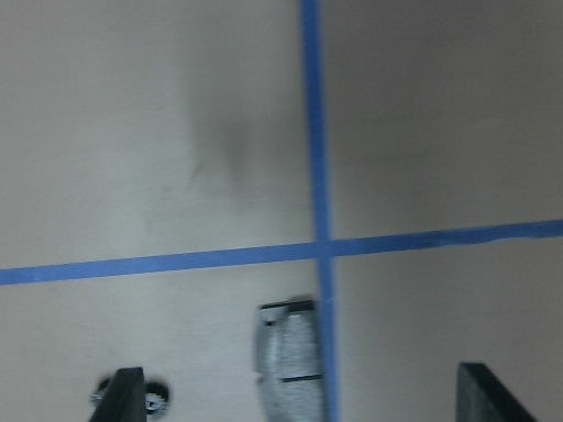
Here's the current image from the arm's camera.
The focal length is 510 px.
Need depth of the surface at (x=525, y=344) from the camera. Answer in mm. Along the camera's viewing axis, the surface at (x=525, y=344) is 321 mm out.
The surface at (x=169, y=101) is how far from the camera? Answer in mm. The surface at (x=169, y=101) has a depth from the camera of 278 mm.
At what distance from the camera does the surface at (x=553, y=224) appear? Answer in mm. Along the camera's viewing axis, the surface at (x=553, y=224) is 302 mm out.
